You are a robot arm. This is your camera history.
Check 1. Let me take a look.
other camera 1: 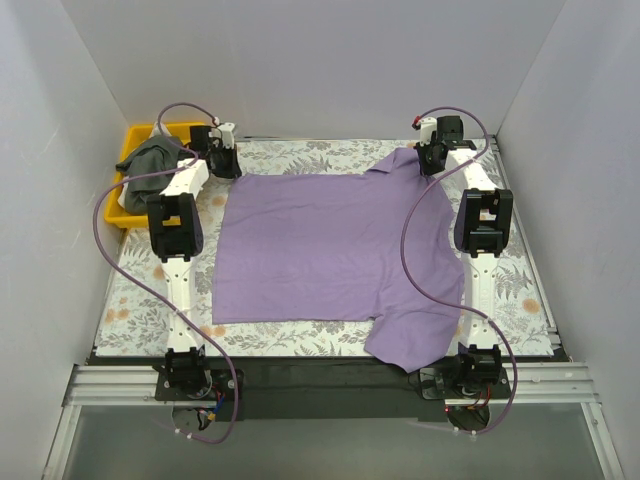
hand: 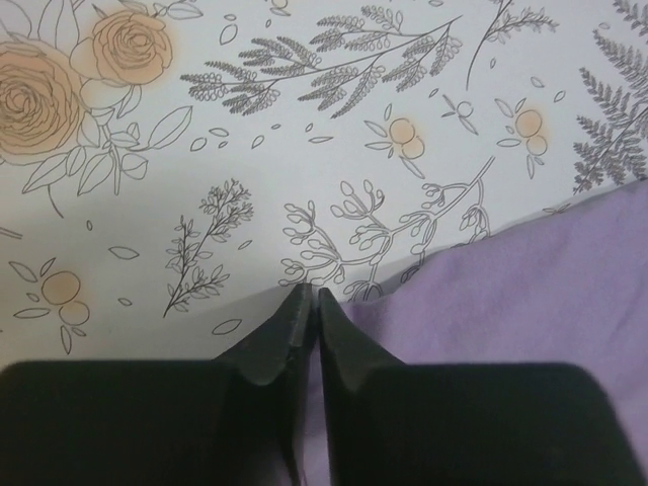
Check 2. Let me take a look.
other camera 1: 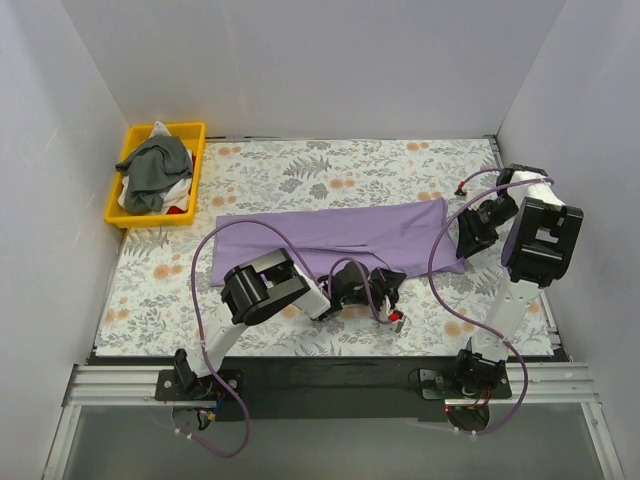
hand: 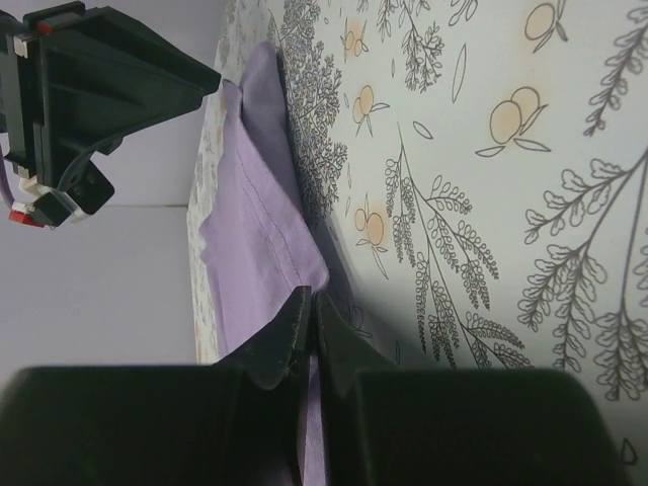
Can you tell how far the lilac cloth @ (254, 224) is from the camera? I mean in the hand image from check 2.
About 7.3 in.
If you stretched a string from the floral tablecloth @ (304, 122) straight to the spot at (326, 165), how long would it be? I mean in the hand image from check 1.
About 0.7 in.
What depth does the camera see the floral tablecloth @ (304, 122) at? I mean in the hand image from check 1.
About 5.9 in.
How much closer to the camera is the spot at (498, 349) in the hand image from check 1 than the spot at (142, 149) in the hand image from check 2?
16.6 in.
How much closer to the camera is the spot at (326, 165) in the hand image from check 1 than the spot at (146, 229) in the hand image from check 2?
21.1 in.
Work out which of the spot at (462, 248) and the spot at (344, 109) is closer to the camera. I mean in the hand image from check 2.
The spot at (462, 248).
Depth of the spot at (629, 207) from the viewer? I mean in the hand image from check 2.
About 2.6 in.
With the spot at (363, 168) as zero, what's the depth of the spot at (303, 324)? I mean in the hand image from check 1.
About -1.7 in.
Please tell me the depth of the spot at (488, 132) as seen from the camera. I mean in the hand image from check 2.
About 3.7 in.
